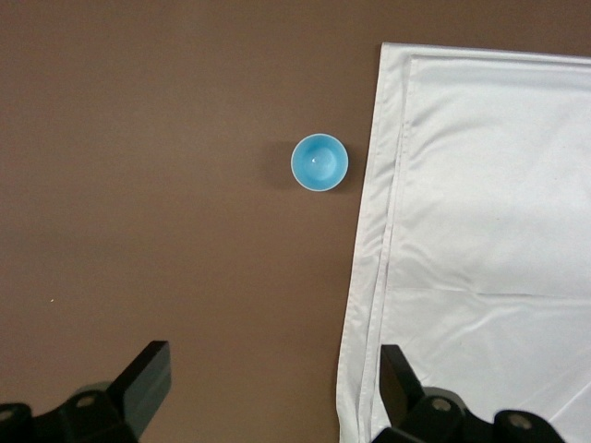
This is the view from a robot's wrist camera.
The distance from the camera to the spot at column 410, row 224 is 22.3 inches.
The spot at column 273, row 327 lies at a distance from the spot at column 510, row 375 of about 15.9 inches.
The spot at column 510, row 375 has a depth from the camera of 23.3 inches.
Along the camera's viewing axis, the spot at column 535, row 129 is 21.0 inches out.
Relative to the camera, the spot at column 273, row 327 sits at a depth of 23.9 inches.
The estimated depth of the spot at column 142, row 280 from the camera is 23.9 inches.
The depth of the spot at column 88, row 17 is 21.6 inches.
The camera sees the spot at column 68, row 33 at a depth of 21.8 inches.
